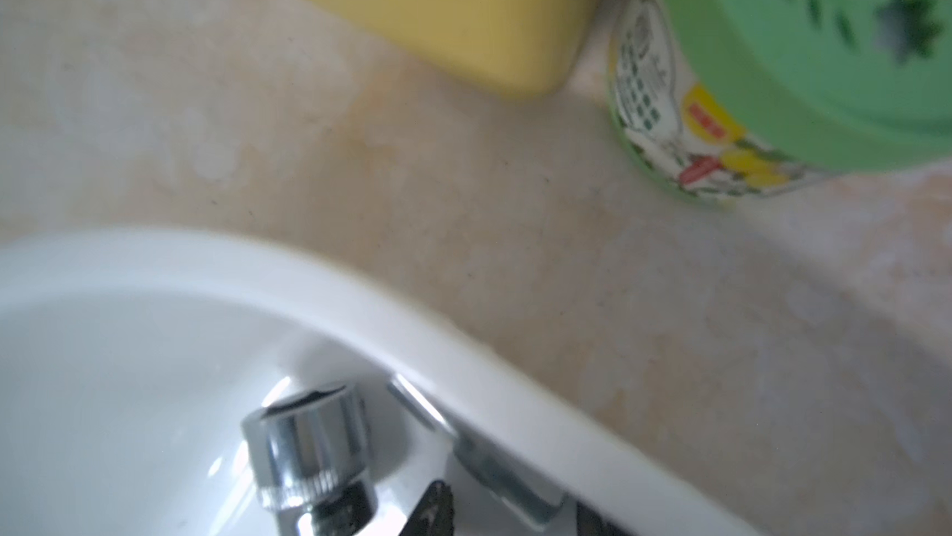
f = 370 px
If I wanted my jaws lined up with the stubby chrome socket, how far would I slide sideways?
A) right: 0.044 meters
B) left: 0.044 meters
B
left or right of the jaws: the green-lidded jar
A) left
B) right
B
